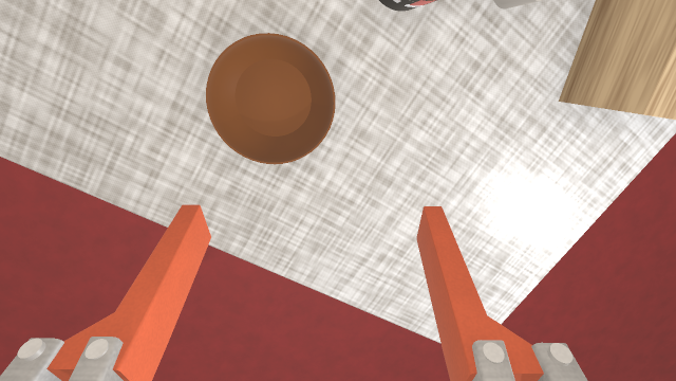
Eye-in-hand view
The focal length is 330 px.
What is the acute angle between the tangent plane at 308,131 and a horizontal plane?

55°

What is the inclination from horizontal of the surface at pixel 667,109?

0°

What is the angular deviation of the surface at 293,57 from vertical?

38°

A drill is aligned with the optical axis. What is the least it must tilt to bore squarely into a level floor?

23°

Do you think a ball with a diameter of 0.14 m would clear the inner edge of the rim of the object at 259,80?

no

